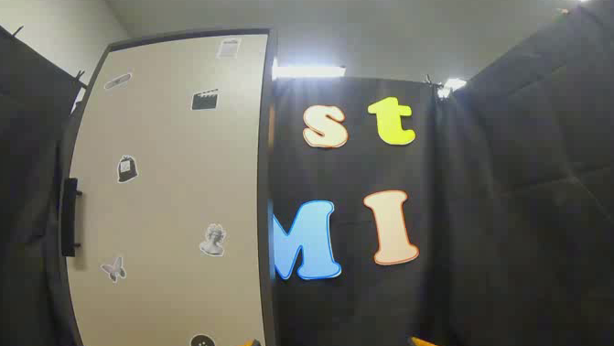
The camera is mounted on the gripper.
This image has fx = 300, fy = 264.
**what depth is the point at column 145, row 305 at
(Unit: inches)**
14.6 inches

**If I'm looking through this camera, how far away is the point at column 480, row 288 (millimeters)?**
646 millimeters

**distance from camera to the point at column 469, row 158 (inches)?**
32.9 inches

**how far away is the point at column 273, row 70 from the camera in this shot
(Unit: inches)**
19.8 inches

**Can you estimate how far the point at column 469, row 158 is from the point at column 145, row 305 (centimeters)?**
95.8 centimeters

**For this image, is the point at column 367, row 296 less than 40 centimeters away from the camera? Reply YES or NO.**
NO

